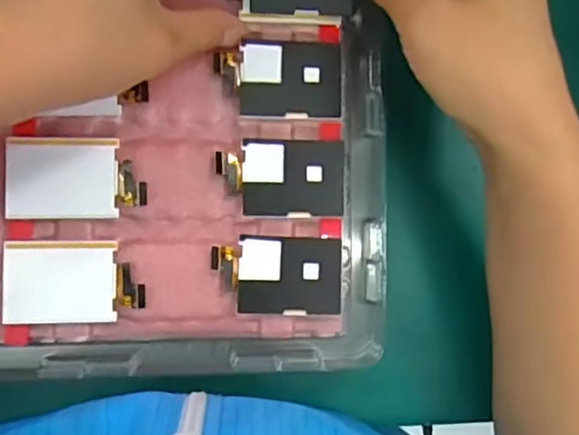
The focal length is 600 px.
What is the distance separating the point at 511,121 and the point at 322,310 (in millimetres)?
113

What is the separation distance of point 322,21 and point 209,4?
54 mm

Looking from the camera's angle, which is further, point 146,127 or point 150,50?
point 146,127

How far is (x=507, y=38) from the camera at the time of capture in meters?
0.218

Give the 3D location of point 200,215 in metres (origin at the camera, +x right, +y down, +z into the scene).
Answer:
(-0.040, -0.001, 0.270)

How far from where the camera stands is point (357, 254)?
287 mm

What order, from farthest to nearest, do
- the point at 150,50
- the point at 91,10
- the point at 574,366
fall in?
the point at 574,366
the point at 150,50
the point at 91,10

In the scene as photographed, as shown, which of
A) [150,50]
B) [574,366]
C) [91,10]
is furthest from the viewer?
[574,366]

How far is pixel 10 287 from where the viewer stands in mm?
253

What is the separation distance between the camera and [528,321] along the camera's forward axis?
26.0 cm

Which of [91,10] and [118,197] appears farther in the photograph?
[118,197]

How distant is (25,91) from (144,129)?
6.6 centimetres

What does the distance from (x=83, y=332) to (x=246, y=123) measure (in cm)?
11.7

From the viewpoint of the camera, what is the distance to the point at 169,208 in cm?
26.8

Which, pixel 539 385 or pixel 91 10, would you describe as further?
pixel 539 385

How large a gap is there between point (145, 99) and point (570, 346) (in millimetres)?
208

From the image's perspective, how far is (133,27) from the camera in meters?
0.213

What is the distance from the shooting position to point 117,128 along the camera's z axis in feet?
0.876

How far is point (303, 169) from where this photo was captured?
271 mm

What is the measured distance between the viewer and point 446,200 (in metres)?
0.325

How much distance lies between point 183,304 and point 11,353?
3.03 inches

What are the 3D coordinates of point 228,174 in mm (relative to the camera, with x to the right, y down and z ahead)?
(-27, -19, 267)

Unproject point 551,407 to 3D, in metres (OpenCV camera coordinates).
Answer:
(0.116, 0.084, 0.266)
